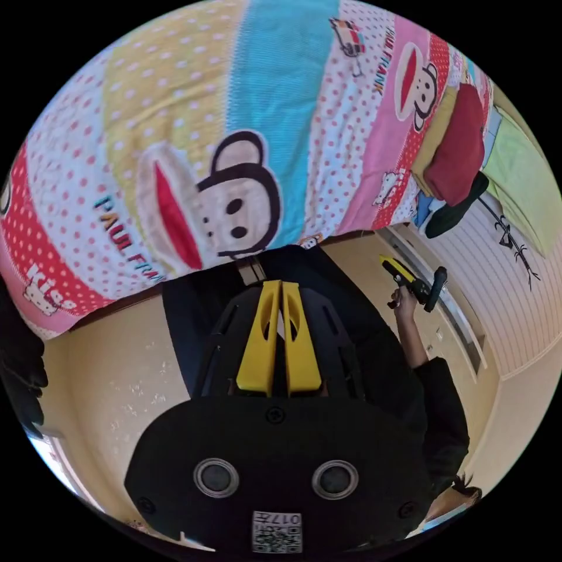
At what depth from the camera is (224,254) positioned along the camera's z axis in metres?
0.26

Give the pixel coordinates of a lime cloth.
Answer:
(518,176)

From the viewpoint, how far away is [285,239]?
305 millimetres

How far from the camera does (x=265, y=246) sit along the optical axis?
0.29 metres

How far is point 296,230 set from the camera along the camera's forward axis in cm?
30.2

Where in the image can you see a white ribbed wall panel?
(509, 292)

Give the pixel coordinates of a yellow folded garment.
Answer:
(434,137)

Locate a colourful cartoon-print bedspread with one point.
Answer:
[246, 117]

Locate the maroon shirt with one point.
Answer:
[459,144]

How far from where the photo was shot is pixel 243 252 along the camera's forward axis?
274 millimetres

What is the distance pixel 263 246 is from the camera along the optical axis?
289 millimetres
